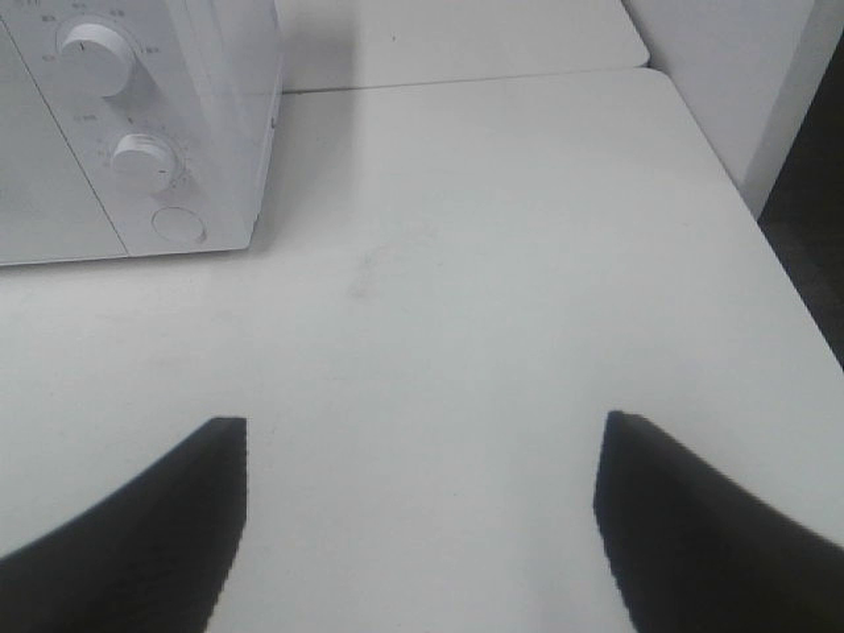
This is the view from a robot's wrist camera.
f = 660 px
Q1. What's the remaining forward stroke to the round button at <98, 58>, in meters?
A1. Still 0.297 m.

Q2. lateral offset of the round button at <98, 58> from the gripper fingers, in meters?
A2. Maybe 0.176 m to the left.

